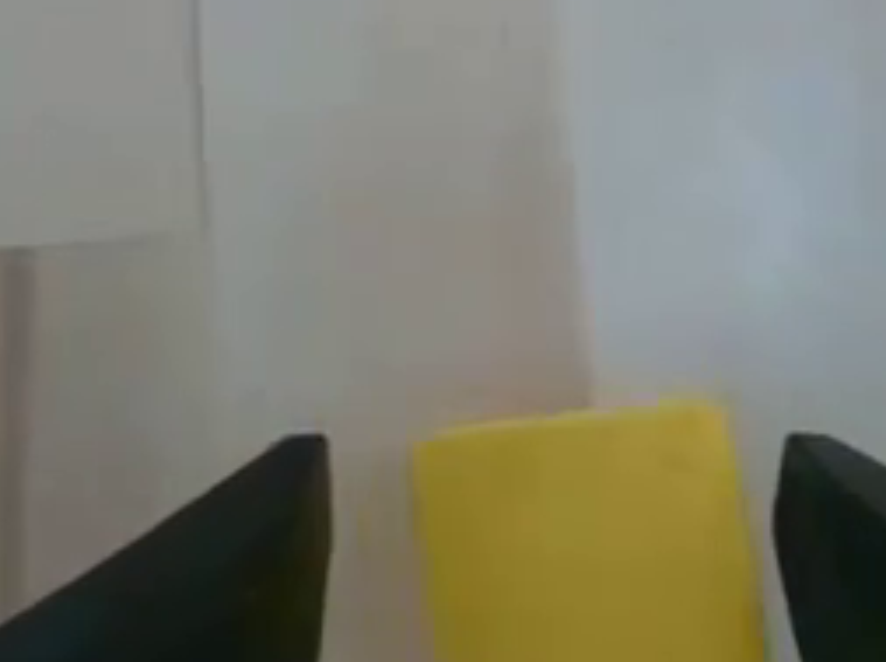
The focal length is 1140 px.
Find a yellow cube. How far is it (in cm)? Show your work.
Pixel: (593, 576)
Edges: (424, 606), (758, 561)
Size in the image = √((758 − 424)² + (606 − 561)²) = 337 px
Physical size ≈ 3.2 cm
Depth = focal length × physical size / size in the image = 1140 × 3.2 / 337 = 10.8 cm
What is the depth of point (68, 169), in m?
0.142
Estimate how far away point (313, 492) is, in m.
0.096
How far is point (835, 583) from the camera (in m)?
0.092
